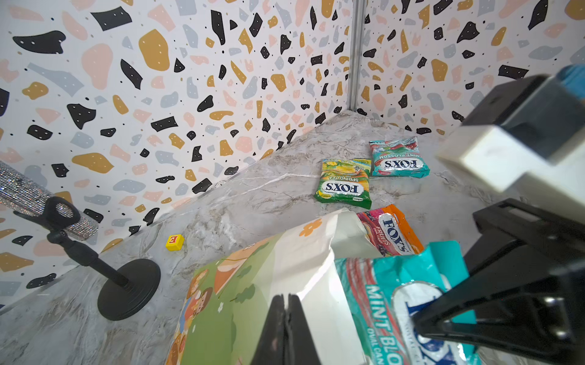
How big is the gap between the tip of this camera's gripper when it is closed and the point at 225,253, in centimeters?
39.1

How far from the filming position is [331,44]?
0.673 m

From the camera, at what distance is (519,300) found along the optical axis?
12.1 cm

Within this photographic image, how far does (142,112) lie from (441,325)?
22.81 inches

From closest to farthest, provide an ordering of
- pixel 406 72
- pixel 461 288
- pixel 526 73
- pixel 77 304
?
pixel 461 288, pixel 77 304, pixel 526 73, pixel 406 72

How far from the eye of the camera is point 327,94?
2.521ft

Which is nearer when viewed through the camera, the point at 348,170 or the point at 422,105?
the point at 348,170

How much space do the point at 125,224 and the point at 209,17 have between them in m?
0.507

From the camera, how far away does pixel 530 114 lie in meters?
0.089

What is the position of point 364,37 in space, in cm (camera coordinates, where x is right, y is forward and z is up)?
(26.1, 70.5, 50.4)

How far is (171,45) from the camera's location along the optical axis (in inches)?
16.79

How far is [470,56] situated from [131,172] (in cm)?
90.0

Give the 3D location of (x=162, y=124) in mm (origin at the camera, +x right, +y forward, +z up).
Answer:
(-298, 482, 151)

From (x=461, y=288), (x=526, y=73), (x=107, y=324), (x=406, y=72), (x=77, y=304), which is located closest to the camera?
(x=461, y=288)

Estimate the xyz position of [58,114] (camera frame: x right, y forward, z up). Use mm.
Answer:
(-418, 370, 134)

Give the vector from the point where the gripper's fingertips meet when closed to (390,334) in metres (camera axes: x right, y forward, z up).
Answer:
(0.075, 0.054, -0.045)

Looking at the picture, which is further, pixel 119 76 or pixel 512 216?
pixel 119 76

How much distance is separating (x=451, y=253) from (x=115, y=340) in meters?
0.518

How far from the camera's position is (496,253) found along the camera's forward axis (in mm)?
127

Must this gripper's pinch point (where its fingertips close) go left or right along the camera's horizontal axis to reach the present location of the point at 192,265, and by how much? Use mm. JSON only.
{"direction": "left", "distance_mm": 207}

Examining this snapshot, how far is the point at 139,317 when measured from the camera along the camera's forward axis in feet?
1.256

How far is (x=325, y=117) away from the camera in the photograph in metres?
0.817

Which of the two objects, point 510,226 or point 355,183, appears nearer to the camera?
point 510,226

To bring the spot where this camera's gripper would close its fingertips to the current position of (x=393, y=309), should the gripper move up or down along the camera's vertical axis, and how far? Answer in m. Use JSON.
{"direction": "down", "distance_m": 0.027}

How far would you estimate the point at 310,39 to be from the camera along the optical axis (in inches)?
24.36

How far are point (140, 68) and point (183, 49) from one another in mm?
94

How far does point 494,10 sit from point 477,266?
657 mm
